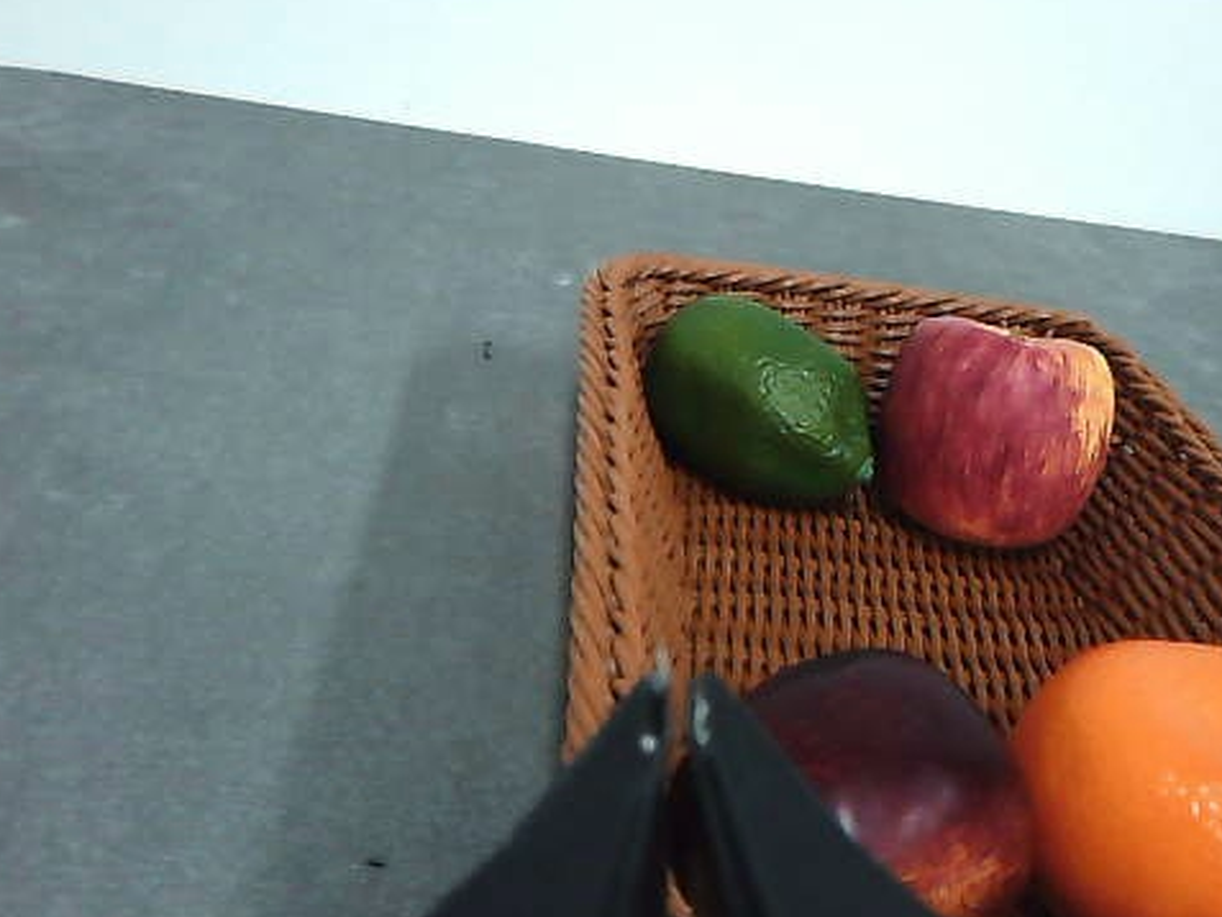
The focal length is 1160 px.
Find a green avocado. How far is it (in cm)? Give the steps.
Pixel: (759, 400)
Endpoints: (656, 338), (869, 480)
Apparent size = √((869 − 656)² + (480 − 338)²) = 256 px
True size ≈ 8.3 cm
Distance from the camera = focal length × true size / apparent size = 1160 × 8.3 / 256 = 37.6 cm
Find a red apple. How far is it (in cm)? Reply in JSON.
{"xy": [1000, 429], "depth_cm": 34.3}
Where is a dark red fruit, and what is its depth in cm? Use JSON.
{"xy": [903, 772], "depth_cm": 20.8}
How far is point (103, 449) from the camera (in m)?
0.365
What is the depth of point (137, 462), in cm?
36.2
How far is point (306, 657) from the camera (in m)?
0.303
